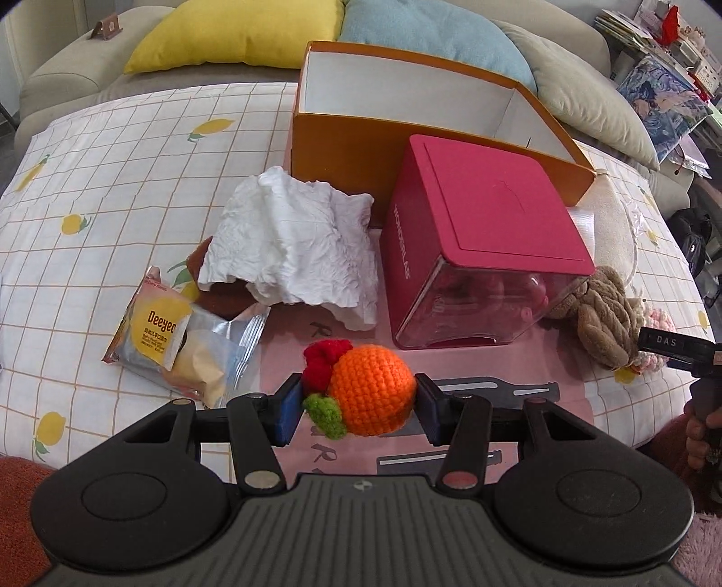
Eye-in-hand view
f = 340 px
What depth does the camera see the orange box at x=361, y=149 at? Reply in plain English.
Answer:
The orange box at x=361, y=149 lies at roughly 23.7 centimetres from the camera.
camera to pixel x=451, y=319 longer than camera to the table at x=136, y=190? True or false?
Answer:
False.
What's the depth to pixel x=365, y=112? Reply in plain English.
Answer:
Pixel x=365, y=112 has a depth from the camera of 40.8 centimetres.
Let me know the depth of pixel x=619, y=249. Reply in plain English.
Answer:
Pixel x=619, y=249 lies at roughly 32.0 centimetres from the camera.
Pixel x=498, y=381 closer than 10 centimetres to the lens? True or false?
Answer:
False.
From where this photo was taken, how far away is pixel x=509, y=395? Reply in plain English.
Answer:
The distance between the lens and pixel x=509, y=395 is 25.4 centimetres.
